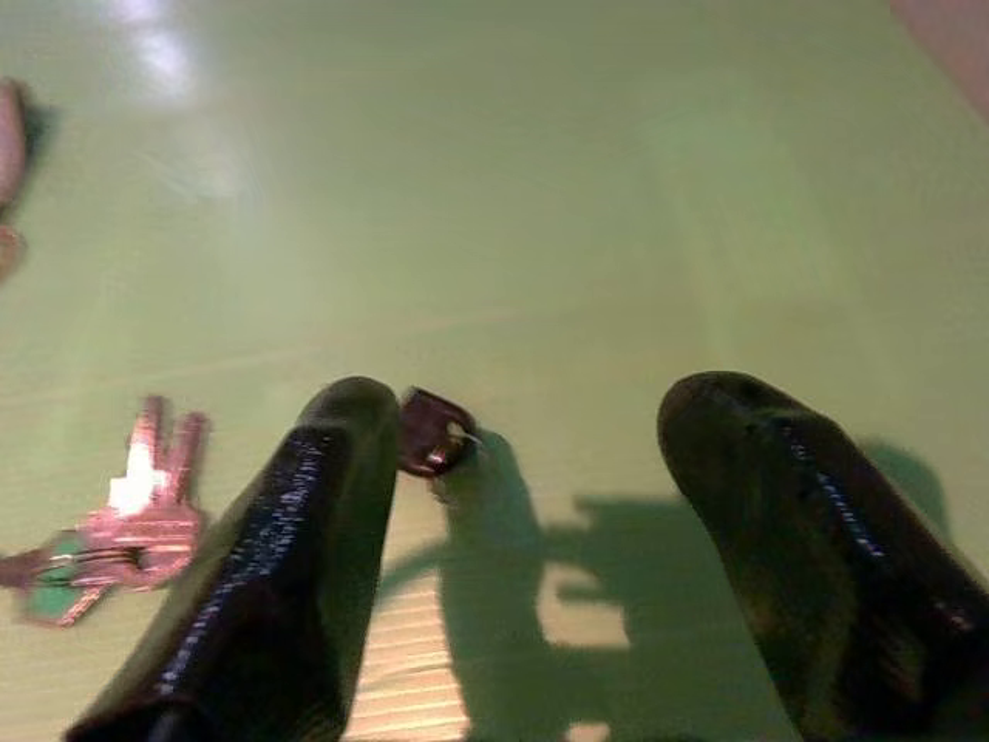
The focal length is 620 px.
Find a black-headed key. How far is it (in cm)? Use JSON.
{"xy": [433, 433], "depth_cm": 15.1}
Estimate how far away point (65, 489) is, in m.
0.161
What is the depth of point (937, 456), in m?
0.137
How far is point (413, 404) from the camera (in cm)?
15.5
